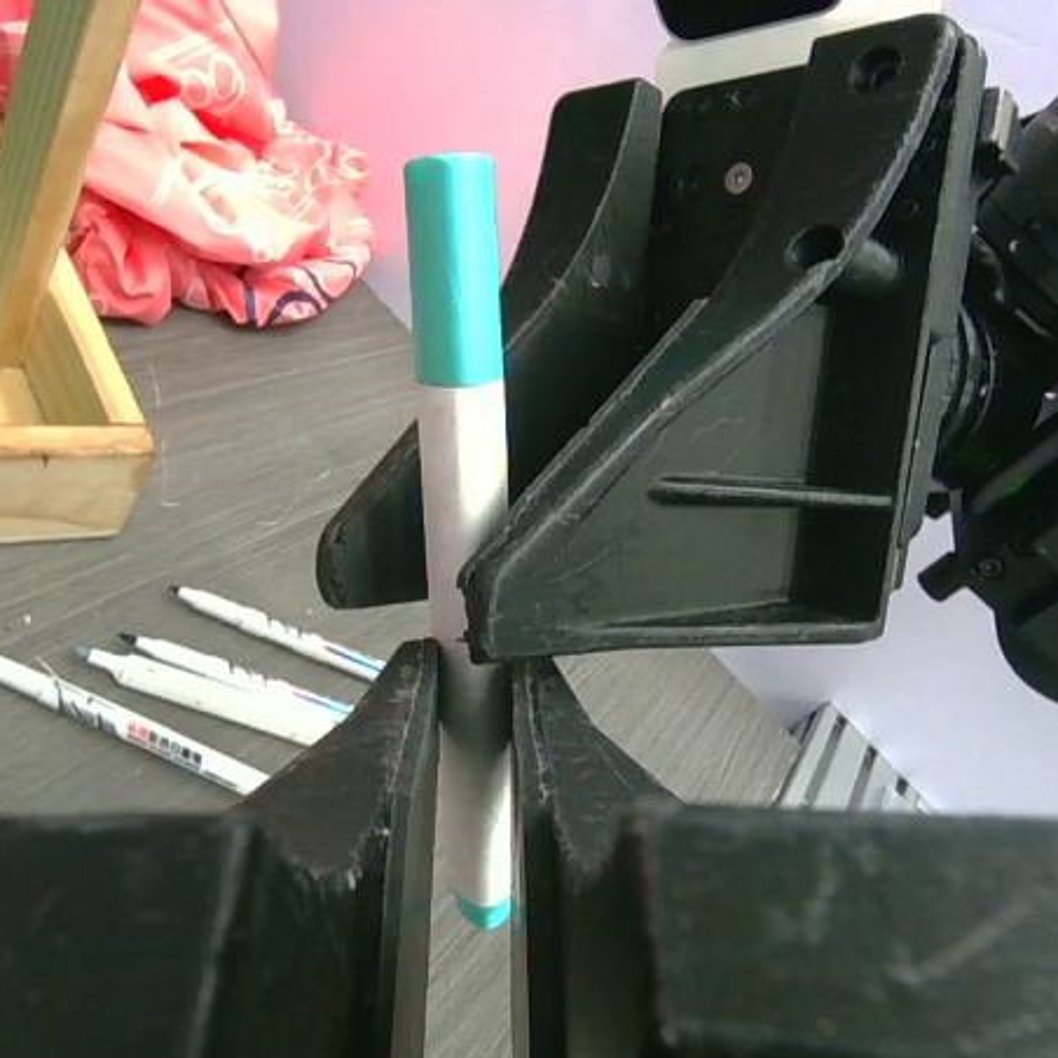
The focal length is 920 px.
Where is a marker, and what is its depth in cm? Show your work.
Position in the image: (469, 539)
Edge pixels: (449, 156), (486, 927)
Size in pixels = √((486 − 449)² + (927 − 156)²) = 772 px
True size ≈ 12.0 cm
Depth = focal length × true size ÷ size in pixels = 920 × 12.0 ÷ 772 = 14.3 cm
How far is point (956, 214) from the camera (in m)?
0.15
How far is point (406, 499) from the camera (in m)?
0.15
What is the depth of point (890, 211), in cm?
14.8
